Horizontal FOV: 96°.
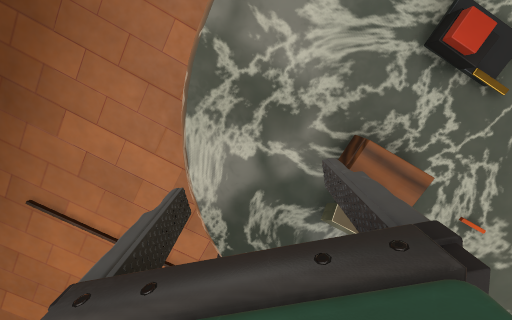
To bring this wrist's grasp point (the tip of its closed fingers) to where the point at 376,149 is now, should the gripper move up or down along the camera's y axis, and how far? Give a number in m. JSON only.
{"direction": "up", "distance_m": 0.042}

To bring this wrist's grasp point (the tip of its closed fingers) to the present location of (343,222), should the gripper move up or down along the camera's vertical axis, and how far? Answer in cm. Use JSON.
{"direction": "down", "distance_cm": 10.7}

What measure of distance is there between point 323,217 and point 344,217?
0.150 ft

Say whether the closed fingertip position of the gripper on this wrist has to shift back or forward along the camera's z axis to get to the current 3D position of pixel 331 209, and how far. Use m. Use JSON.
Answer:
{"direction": "forward", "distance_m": 0.309}

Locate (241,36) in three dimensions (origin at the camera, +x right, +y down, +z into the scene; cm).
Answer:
(-2.9, -24.5, 45.8)

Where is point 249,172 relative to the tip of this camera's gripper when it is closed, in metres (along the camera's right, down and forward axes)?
(-0.014, 0.007, 0.347)

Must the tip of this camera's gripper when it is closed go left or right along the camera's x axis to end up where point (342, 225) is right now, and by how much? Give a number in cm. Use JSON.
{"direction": "right", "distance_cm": 17.9}

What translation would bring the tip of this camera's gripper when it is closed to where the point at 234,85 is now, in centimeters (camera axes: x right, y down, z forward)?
(-4.4, -17.7, 29.8)

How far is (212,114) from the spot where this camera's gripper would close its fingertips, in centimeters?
34.8

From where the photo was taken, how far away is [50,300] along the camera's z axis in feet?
5.424

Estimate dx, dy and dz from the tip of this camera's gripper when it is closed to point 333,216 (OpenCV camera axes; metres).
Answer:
(0.160, 0.094, 0.290)

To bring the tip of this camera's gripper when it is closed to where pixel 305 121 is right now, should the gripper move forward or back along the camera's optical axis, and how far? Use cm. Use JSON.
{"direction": "forward", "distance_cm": 31.6}

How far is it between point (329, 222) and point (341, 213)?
3.4 cm

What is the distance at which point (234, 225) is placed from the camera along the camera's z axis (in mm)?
566

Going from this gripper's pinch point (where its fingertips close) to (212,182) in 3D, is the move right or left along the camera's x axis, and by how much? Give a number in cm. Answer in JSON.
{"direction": "left", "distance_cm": 10.0}

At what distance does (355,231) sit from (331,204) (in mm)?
70

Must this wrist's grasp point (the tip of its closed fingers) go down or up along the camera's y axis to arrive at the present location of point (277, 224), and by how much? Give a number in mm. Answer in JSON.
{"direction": "down", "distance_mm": 136}

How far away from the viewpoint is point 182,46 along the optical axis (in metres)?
1.217

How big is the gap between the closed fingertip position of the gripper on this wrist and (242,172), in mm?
348

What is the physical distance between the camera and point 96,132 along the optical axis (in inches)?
52.69
